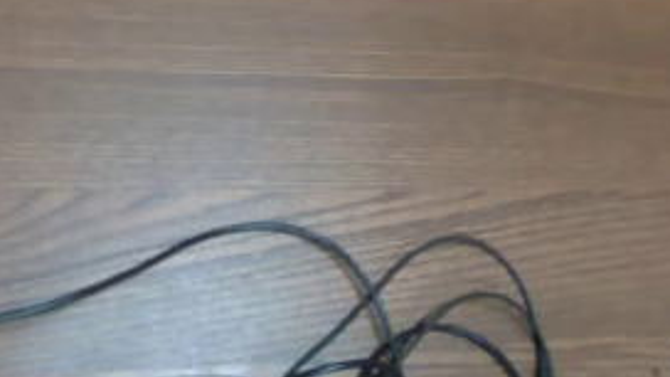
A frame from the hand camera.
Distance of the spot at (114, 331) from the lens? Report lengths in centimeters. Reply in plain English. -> The spot at (114, 331) has a depth from the camera of 53.0 cm.
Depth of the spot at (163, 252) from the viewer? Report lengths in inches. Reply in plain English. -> The estimated depth of the spot at (163, 252) from the camera is 21.8 in.
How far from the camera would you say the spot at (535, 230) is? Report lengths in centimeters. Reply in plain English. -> In camera coordinates, the spot at (535, 230) has a depth of 66.5 cm.
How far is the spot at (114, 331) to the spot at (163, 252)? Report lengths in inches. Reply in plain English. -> The segment joining the spot at (114, 331) and the spot at (163, 252) has a length of 2.4 in.
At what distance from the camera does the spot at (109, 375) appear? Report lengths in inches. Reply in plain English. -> The z-distance from the camera to the spot at (109, 375) is 20.5 in.
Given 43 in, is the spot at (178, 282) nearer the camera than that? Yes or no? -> yes
